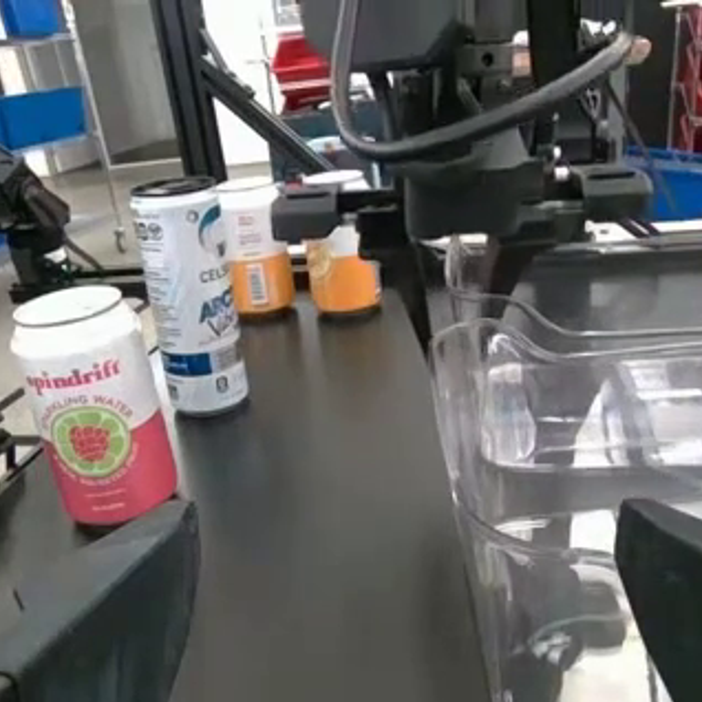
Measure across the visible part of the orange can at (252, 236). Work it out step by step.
Real size ≈ 12.5 cm
Endpoints: (243, 180), (267, 315)
Apparent size = sqrt((267 - 243)^2 + (315 - 180)^2) = 137 px
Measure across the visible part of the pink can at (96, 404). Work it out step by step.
Real size ≈ 6.0 cm
Endpoints: (39, 424), (154, 385)
Apparent size = sqrt((154 - 39)^2 + (424 - 385)^2) = 121 px
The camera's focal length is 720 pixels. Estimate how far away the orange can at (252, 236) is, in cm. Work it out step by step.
Depth = focal length * real size / apparent size = 720 * 12.5 / 137 = 65.7 cm
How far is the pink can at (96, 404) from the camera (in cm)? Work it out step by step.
Depth = focal length * real size / apparent size = 720 * 6.0 / 121 = 35.7 cm
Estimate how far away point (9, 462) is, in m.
0.485
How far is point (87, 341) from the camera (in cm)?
34.9
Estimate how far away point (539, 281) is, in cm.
63.4
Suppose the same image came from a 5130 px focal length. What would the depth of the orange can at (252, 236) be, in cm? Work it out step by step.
Depth = focal length * real size / apparent size = 5130 * 12.5 / 137 = 468.1 cm
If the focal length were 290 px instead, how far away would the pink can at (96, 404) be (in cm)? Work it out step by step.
Depth = focal length * real size / apparent size = 290 * 6.0 / 121 = 14.4 cm
